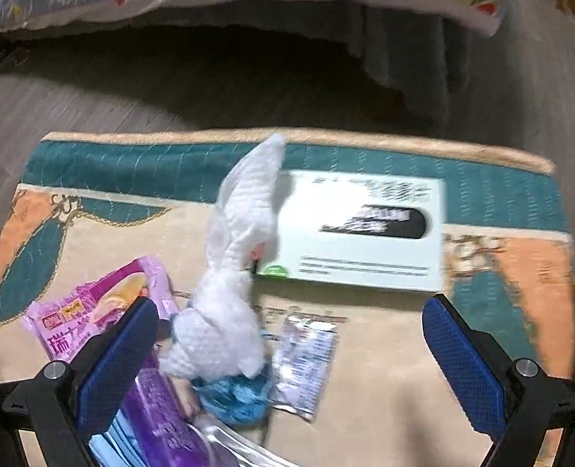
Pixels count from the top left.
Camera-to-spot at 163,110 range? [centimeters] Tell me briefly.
Somewhere near 59.0cm.
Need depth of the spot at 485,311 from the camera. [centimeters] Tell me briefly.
Close to 17.8cm.
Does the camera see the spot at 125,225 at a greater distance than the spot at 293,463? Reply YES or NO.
YES
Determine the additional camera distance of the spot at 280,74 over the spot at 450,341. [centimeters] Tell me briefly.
Looks like 49.7cm.
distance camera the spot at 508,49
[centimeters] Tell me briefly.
Estimated at 57.4cm.
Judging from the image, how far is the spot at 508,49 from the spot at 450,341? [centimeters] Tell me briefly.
Close to 83.3cm.
